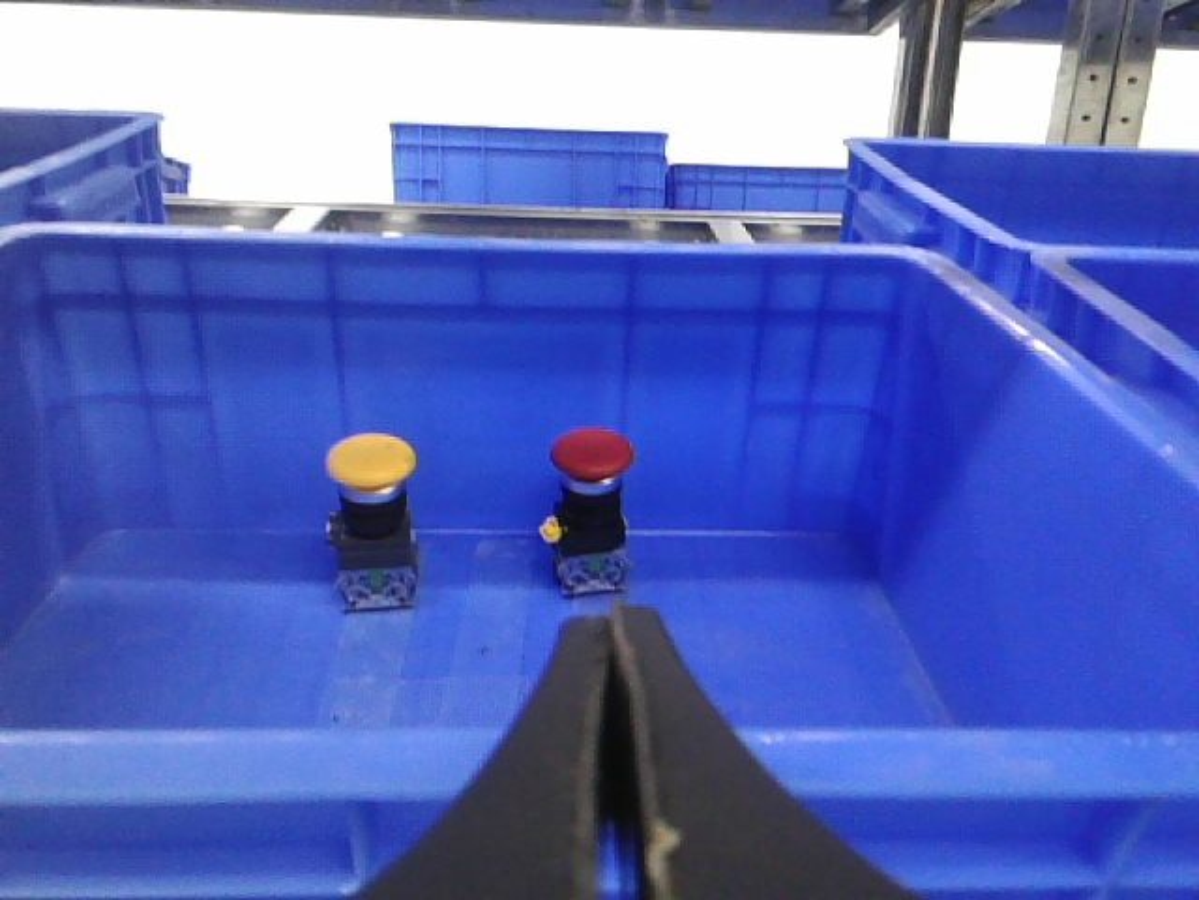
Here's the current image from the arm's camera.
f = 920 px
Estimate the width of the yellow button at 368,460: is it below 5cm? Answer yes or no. yes
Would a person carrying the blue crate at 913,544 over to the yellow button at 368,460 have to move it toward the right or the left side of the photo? left
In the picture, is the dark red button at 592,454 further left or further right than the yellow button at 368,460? right
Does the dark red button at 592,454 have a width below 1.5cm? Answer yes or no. no
